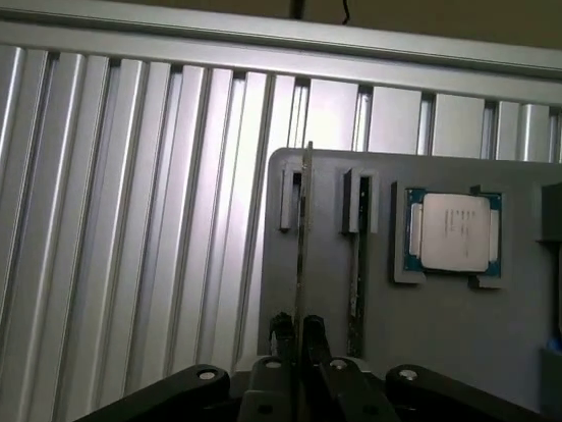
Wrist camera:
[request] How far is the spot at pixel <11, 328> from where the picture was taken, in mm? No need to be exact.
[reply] 232 mm
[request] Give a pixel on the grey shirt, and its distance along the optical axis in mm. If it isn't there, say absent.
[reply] absent
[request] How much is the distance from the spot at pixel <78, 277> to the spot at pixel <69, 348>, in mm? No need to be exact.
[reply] 42 mm
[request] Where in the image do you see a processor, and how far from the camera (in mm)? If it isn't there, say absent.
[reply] <453, 232>, 221 mm
